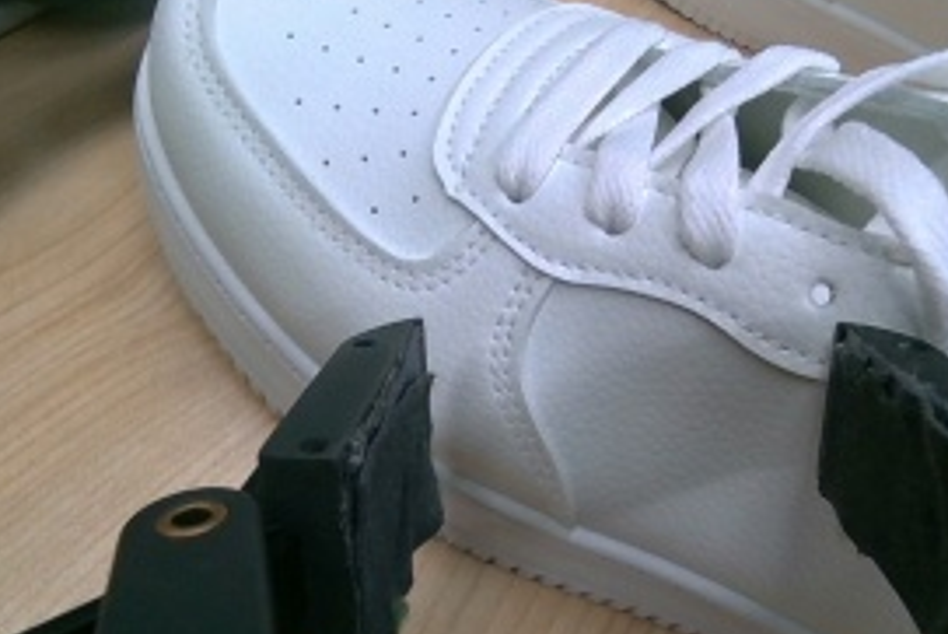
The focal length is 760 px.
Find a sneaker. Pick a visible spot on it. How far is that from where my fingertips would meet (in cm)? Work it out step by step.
Where the fingertips would meet: at (620, 381), depth ≈ 11.2 cm
Sneaker: at (446, 148), depth ≈ 12.6 cm
Ahead = object depth - fingertip depth = 12.6 - 11.2 = 1.4 cm
Right of the fingertips ≈ -2.8 cm
Down from the fingertips ≈ -3.8 cm
Distance = sqrt(ahead^2 + right^2 + down^2) = sqrt(1.4^2 + (-2.8)^2 + (-3.8)^2) = 4.9 cm
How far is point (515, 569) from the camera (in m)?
0.160
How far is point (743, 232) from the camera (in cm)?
11.0
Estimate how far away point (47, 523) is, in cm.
14.4
